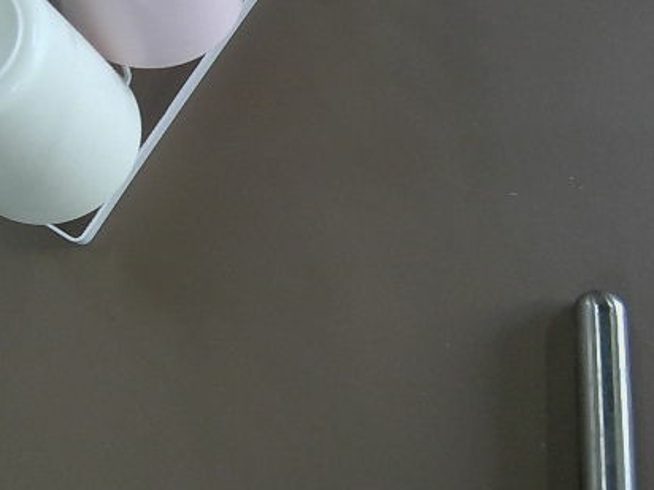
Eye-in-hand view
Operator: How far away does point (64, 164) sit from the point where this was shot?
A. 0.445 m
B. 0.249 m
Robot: B. 0.249 m
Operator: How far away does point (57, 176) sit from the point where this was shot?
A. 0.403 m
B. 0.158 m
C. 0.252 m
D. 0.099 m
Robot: C. 0.252 m
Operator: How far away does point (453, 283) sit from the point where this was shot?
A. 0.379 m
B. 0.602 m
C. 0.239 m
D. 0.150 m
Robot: A. 0.379 m
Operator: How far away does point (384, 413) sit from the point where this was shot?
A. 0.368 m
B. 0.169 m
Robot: A. 0.368 m
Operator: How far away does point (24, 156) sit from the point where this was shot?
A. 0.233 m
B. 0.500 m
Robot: A. 0.233 m
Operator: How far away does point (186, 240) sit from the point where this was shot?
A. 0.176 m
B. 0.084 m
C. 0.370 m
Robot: C. 0.370 m
